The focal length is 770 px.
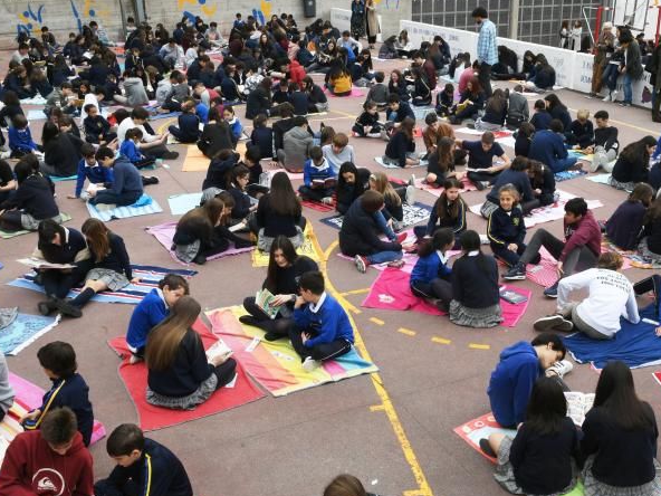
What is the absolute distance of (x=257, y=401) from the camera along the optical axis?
27.1ft

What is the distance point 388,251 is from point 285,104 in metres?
7.29

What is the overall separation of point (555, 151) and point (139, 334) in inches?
381

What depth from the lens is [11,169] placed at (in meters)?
15.2

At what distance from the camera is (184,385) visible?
8.06 metres

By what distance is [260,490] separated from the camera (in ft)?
22.4

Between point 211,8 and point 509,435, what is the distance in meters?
30.8

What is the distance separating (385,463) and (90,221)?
5.60m

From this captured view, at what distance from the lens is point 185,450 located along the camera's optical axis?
751 cm

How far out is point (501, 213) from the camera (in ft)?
36.9

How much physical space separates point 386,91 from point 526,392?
1569 cm

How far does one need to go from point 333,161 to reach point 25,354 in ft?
23.0

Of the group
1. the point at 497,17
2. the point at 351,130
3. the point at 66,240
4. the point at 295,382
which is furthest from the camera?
the point at 497,17

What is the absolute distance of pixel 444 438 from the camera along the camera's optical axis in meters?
7.52

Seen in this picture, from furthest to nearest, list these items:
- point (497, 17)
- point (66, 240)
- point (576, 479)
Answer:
point (497, 17) → point (66, 240) → point (576, 479)

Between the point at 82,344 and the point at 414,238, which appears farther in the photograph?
the point at 414,238

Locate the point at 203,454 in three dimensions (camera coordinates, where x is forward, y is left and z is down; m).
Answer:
(7.44, 1.22, 2.00)

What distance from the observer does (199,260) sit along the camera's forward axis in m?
11.9

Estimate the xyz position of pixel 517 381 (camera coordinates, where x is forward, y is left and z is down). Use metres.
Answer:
(7.14, -1.78, 1.27)

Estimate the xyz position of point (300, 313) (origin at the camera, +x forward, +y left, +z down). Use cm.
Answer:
(894, 34, 76)

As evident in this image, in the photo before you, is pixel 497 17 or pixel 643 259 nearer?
pixel 643 259

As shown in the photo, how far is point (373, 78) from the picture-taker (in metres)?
25.9

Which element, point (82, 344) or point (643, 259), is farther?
point (643, 259)
